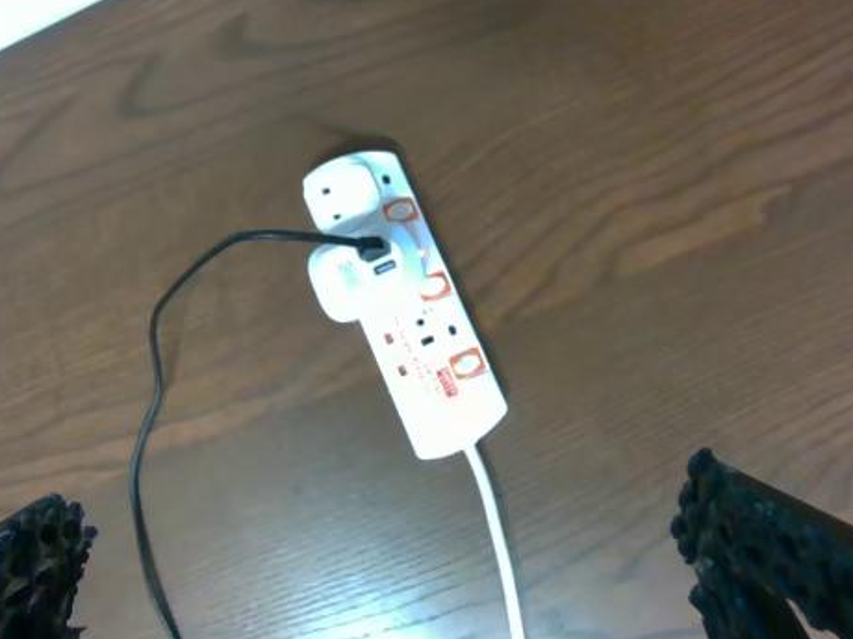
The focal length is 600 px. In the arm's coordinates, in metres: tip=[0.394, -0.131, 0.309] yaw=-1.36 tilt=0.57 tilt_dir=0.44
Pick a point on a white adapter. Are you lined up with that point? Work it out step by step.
White adapter: pixel (388, 291)
Going straight down, the gripper lands at: (424, 417)
Error right in the image ≈ -0.020 m
Error up in the image ≈ 0.077 m
Image right, in the arm's axes = (cos(yaw), sin(yaw)) = (cos(-1.36), sin(-1.36)) = (0.209, -0.978)
Image up, in the arm's axes = (-sin(yaw), cos(yaw)) = (0.978, 0.209)
Move = error right × image right + error up × image up = -0.020 × (0.209, -0.978) + 0.077 × (0.978, 0.209) = (0.071, 0.036) m
New position = tip + move = (0.394, -0.131) + (0.071, 0.036) = (0.465, -0.095) m
Length of the move = √(0.071² + 0.036²) = 0.080 m
Lined up (within 0.02 m)? 0.080 ≥ 0.02, so no
